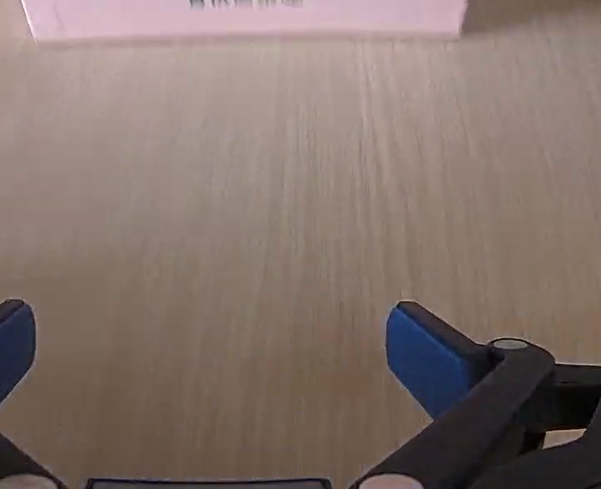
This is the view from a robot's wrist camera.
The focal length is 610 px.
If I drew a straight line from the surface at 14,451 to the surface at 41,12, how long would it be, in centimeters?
23.7 cm.

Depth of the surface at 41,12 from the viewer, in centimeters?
24.6 cm.

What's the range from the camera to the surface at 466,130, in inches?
9.4 in.

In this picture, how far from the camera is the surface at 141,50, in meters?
0.261 m.

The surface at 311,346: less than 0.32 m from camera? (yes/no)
Yes.

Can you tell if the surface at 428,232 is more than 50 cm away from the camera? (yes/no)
No.

